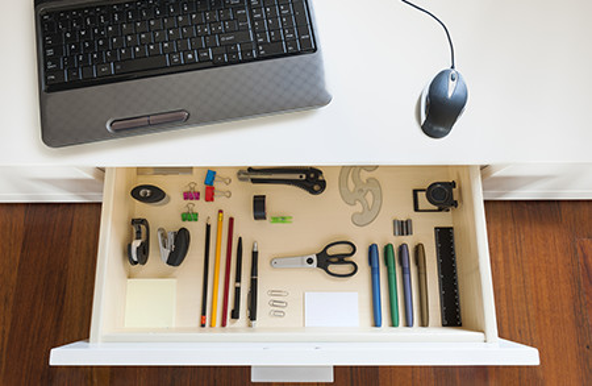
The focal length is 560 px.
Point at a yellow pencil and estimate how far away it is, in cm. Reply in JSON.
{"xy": [217, 269], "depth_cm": 87.9}
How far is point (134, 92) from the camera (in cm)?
69.4
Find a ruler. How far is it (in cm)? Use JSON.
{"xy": [447, 277], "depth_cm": 86.4}
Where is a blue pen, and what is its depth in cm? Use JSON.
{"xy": [407, 283], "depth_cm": 86.3}
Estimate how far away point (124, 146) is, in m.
0.69
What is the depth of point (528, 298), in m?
1.00
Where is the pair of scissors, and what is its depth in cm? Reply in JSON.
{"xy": [322, 260], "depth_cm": 87.2}
